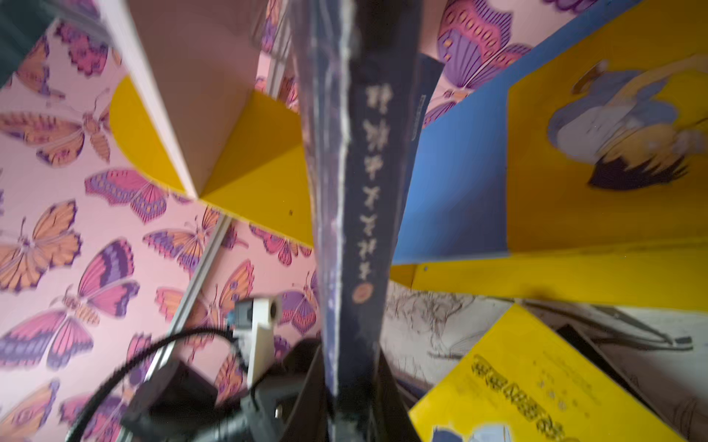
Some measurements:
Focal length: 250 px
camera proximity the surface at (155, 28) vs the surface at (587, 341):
surface at (155, 28)
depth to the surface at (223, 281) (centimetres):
70
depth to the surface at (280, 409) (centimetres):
23
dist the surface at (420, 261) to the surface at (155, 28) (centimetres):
27
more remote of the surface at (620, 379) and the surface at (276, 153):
surface at (276, 153)
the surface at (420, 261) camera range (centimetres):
28
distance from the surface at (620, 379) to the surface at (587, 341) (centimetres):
3
